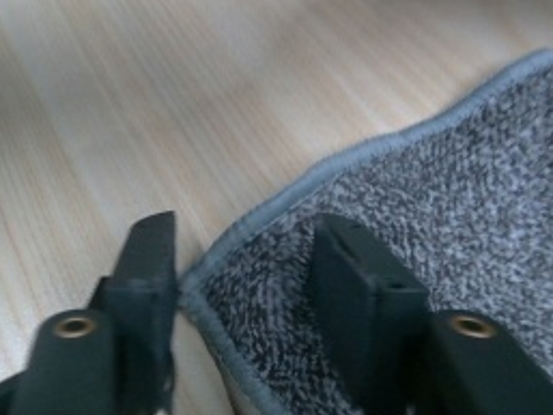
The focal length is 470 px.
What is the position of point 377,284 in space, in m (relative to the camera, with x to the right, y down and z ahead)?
(0.015, 0.012, 0.074)

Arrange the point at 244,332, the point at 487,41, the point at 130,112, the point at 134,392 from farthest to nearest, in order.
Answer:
the point at 487,41 → the point at 130,112 → the point at 244,332 → the point at 134,392

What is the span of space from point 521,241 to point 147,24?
12.6cm

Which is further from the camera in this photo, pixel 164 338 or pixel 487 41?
pixel 487 41

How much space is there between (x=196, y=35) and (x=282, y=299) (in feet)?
0.291

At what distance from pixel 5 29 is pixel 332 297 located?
13.4 centimetres

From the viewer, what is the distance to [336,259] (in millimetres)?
85

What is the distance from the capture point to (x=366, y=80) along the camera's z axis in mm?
149

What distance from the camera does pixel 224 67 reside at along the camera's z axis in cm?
14.5

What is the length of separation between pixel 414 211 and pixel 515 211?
0.027 meters

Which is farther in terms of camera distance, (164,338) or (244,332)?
(244,332)

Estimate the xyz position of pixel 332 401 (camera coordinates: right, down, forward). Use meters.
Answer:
(0.011, 0.039, 0.095)

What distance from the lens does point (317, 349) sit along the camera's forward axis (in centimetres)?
10.0

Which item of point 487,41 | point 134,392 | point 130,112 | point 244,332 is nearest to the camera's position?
point 134,392

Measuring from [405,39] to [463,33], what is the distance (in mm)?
19

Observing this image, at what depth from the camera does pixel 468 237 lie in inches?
5.13

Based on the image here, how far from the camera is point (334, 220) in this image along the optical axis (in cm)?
9.6

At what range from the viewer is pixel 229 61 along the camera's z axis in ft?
0.478

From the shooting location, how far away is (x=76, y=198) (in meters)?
0.120

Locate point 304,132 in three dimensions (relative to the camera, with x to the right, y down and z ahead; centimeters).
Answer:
(0.7, -2.2, 13.8)

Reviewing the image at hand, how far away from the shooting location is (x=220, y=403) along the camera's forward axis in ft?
0.341

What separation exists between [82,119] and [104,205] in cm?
2.9
